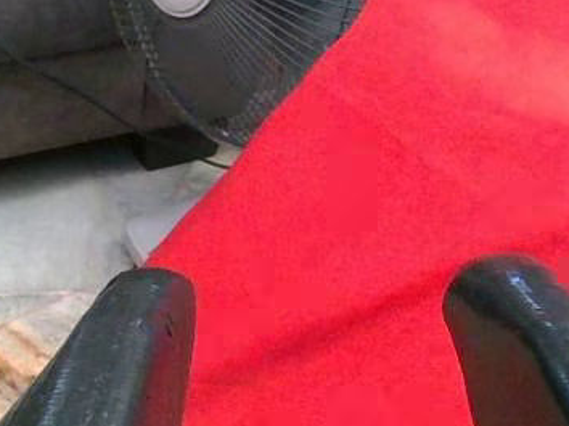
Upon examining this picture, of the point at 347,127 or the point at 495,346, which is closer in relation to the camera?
the point at 495,346

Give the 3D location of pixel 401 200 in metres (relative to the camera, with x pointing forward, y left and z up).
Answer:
(0.300, -0.053, 0.005)

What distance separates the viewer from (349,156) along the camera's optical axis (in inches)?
13.05

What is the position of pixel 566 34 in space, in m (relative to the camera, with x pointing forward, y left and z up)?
(0.302, -0.128, 0.081)

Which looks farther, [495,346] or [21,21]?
[21,21]

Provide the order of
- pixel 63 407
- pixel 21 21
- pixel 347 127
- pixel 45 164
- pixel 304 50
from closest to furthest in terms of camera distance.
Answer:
pixel 63 407
pixel 347 127
pixel 304 50
pixel 21 21
pixel 45 164

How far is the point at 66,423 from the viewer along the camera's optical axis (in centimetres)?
5.9

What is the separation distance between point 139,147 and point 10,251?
242mm

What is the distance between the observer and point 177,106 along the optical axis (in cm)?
58.6

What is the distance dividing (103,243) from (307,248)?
1.760 feet

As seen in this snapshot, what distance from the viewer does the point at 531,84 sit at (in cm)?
29.2

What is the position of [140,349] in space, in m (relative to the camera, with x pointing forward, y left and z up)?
(0.071, 0.016, -0.015)

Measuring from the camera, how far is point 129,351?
70 mm

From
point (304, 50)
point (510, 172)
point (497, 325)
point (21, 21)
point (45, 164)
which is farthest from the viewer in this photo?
point (45, 164)

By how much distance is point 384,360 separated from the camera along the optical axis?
274 millimetres

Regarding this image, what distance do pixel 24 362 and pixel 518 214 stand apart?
0.552 meters

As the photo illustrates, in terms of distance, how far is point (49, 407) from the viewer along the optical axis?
0.061 meters

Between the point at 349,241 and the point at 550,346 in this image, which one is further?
the point at 349,241

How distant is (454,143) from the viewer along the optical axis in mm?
297

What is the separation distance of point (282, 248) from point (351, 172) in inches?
2.05

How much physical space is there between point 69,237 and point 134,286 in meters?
0.759

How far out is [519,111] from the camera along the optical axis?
0.941 ft

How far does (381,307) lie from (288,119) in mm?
139
